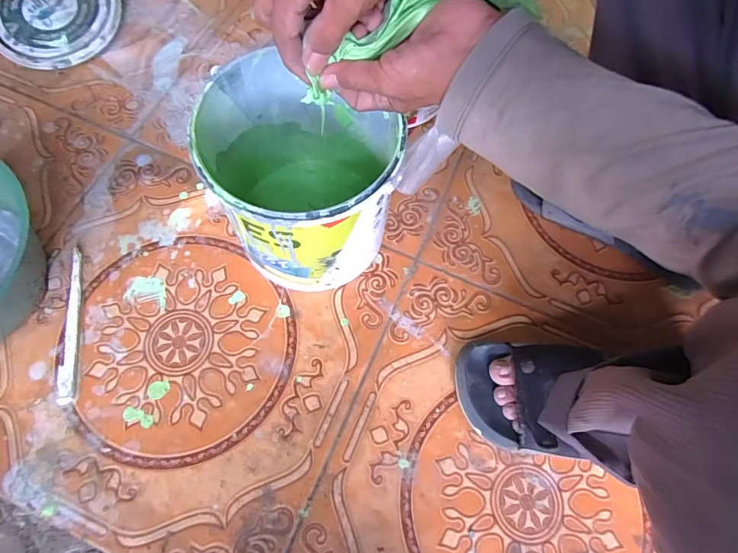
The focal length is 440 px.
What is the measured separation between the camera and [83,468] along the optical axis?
0.433m

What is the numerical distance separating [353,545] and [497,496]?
151 mm

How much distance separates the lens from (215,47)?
2.066 ft

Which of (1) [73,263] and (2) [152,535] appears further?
(1) [73,263]

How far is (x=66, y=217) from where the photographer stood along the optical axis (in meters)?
0.525

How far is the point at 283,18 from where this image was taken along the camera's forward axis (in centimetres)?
28.9

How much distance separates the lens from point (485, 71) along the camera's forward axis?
0.877 feet

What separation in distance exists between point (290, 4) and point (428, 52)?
0.094 metres

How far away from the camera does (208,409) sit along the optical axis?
1.499 feet

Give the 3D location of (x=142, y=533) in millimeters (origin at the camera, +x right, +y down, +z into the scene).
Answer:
(-216, 246, 417)

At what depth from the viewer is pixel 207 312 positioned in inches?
19.42

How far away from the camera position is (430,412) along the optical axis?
1.533 feet

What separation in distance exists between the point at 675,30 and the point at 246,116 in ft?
1.251

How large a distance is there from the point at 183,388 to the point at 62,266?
0.206m

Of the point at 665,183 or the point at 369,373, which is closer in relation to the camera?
the point at 665,183

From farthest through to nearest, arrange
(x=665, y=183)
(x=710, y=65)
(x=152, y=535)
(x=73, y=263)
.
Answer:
(x=73, y=263), (x=152, y=535), (x=710, y=65), (x=665, y=183)

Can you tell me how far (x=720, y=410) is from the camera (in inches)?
4.01

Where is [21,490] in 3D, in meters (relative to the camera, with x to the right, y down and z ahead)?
(-0.338, 0.208, 0.424)

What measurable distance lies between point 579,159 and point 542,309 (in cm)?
28.5

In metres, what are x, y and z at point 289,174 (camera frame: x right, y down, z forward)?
(-0.100, -0.128, 0.546)

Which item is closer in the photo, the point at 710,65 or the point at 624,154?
the point at 624,154

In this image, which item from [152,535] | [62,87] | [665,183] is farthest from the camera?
[62,87]

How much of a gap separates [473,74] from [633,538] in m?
0.465
